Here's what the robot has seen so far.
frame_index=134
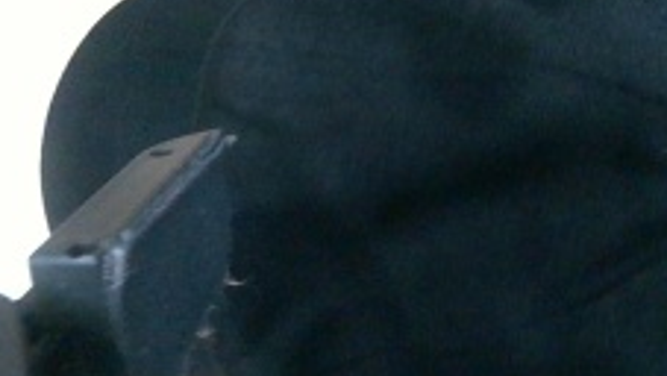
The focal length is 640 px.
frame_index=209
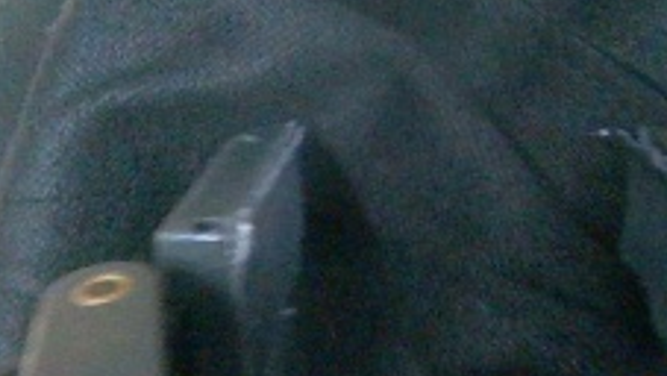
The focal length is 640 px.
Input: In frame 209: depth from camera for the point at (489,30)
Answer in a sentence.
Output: It's roughly 130 mm from the lens.
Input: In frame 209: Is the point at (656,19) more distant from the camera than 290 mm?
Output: no
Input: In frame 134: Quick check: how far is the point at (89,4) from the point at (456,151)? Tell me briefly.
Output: Approximately 162 mm.
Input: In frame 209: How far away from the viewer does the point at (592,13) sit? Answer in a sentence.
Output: The camera is 127 mm from the point at (592,13).
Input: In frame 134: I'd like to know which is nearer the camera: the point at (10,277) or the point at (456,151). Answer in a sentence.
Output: The point at (456,151) is the nearer one.
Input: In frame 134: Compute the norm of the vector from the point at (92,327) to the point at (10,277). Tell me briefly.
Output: Around 166 mm, point to point.
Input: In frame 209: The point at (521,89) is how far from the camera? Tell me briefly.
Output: Approximately 126 mm.
